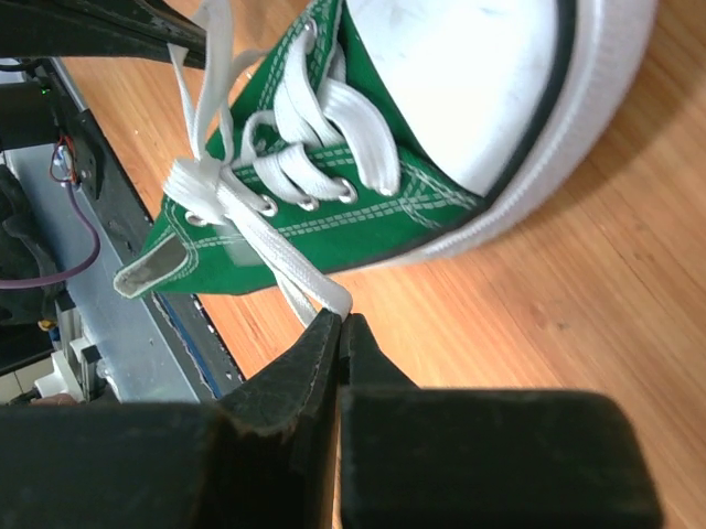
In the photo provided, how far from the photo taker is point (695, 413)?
0.133 m

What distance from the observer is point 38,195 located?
0.766m

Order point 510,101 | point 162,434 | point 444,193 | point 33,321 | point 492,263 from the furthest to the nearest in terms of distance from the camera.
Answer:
point 33,321 > point 492,263 > point 444,193 > point 510,101 > point 162,434

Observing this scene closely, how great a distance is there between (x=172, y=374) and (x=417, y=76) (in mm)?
493

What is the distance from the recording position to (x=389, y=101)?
0.123 m

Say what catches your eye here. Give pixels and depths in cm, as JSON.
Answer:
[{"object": "shoe", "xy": [385, 236], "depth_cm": 15.6}]

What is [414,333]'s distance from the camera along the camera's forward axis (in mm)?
211

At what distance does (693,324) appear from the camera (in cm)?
12.6

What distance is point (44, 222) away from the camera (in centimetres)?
80.1

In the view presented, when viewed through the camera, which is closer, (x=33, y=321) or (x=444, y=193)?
(x=444, y=193)

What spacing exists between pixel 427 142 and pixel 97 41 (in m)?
0.129

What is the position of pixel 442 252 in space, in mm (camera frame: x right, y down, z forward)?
(31, -4, 161)

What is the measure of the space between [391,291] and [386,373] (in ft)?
0.397

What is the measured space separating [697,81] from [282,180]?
11.4 centimetres

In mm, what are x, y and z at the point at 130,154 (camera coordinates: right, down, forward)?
(-189, -94, 405)

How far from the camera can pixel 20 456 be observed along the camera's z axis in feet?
0.106

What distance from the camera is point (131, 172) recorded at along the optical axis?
16.43 inches

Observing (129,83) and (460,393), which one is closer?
(460,393)
